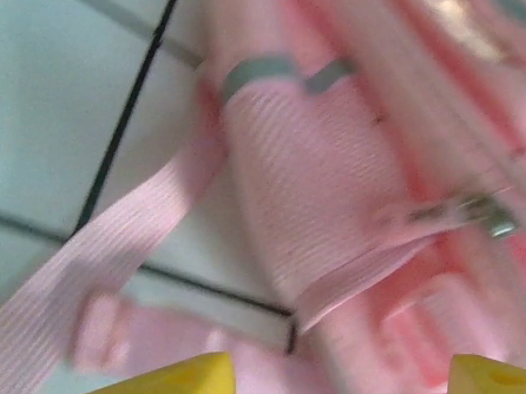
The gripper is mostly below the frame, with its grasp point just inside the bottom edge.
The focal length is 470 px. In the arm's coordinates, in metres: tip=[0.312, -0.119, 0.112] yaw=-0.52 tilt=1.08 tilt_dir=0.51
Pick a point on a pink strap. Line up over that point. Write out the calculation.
Pink strap: pixel (6, 360)
Spot straight below the gripper: (136, 386)
Gap right in the image ≈ -0.041 m
Gap up in the image ≈ 0.007 m
Image right, in the arm's axes = (cos(yaw), sin(yaw)) = (cos(-0.52), sin(-0.52)) = (0.868, -0.497)
Image up, in the arm's axes = (-sin(yaw), cos(yaw)) = (0.497, 0.868)
Move = gap right × image right + gap up × image up = -0.041 × (0.868, -0.497) + 0.007 × (0.497, 0.868) = (-0.032, 0.026) m
Target = tip + move = (0.312, -0.119) + (-0.032, 0.026) = (0.280, -0.093) m
Length of the move = √((-0.032)² + 0.026²) = 0.041 m
Lined up before moving (within 0.02 m)? 0.041 ≥ 0.02, so no
